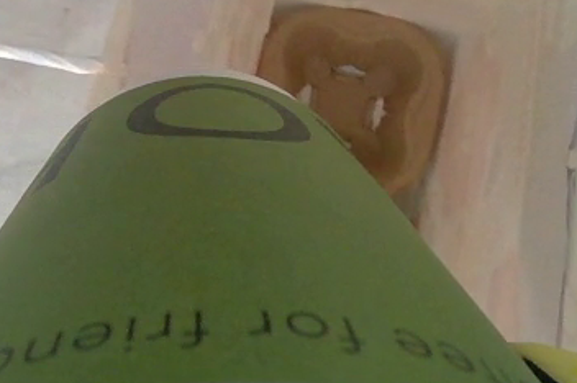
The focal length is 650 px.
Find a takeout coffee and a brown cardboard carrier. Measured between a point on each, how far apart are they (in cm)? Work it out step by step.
Takeout coffee: pixel (218, 280), depth ~ 6.6 cm
Brown cardboard carrier: pixel (358, 92), depth ~ 40.7 cm
Difference across the image ~ 10.1 cm
Depth difference = 40.7 - 6.6 = 34.1 cm
Distance = sqrt(difference across the image**2 + depth difference**2) = sqrt(10.1**2 + 34.1**2) = 35.6 cm
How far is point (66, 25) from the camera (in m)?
0.446
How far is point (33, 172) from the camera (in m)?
0.445
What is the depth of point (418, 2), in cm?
32.2
